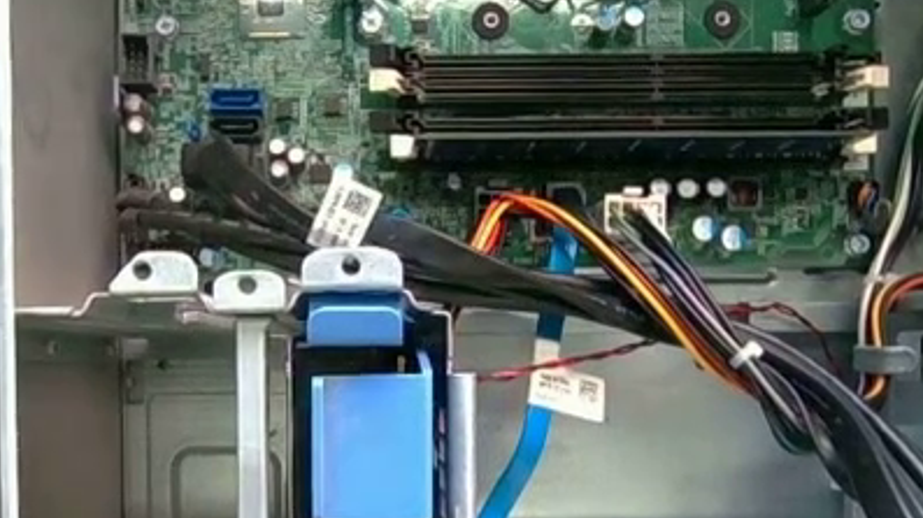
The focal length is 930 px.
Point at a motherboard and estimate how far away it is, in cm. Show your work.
Pixel: (617, 17)
Endpoints: (122, 44), (875, 44)
Size in pixels = 875 - 122 = 753 px
Actual size ≈ 24.0 cm
Depth = focal length · actual size / size in pixels = 930 · 24.0 / 753 = 29.6 cm
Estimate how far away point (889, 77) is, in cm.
30.2
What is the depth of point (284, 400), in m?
0.165
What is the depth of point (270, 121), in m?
0.295
